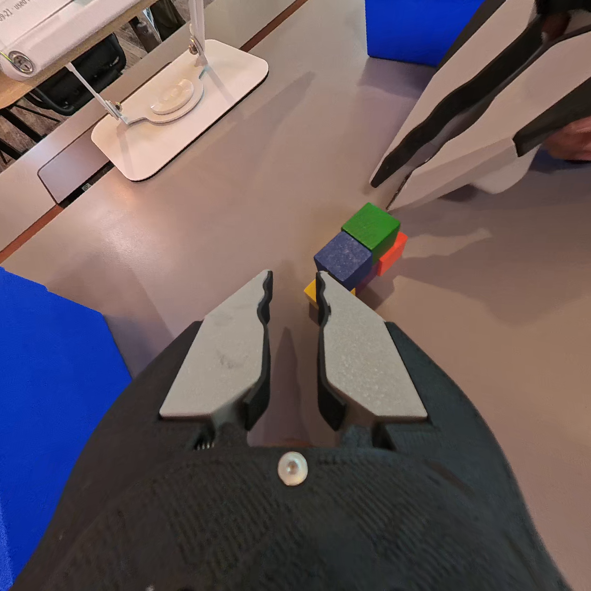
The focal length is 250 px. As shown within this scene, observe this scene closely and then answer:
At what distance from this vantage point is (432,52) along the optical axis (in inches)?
9.46

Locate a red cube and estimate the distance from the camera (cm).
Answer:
[391, 254], 17.0 cm

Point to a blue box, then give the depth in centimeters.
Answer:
(412,29), 23.4 centimeters

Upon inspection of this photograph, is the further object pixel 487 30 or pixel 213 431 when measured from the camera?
pixel 487 30

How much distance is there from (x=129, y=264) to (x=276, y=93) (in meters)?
0.257

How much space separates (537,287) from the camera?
0.163 metres

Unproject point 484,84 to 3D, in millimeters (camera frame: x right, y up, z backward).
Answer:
(99, 111, -130)

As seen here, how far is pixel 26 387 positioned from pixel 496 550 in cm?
18.2

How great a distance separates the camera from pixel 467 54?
0.131 metres

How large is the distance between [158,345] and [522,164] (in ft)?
0.919

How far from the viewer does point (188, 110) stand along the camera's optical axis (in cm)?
30.7

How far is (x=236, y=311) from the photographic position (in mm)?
99

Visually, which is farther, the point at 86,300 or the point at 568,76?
the point at 86,300

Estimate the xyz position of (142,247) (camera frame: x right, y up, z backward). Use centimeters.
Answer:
(-15.7, 4.9, -25.5)

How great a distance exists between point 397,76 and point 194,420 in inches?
13.78

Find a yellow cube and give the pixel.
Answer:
(310, 292)

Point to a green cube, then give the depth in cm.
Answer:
(371, 225), 14.8 cm

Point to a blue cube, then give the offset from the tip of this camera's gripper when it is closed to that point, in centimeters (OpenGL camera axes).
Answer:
[343, 257], offset (2.9, 0.8, 0.7)

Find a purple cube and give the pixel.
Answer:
(364, 278)

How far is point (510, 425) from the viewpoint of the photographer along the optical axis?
0.142m

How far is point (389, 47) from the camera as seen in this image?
10.15 inches

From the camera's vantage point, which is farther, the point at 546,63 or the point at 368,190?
the point at 368,190

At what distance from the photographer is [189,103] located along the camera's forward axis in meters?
0.310
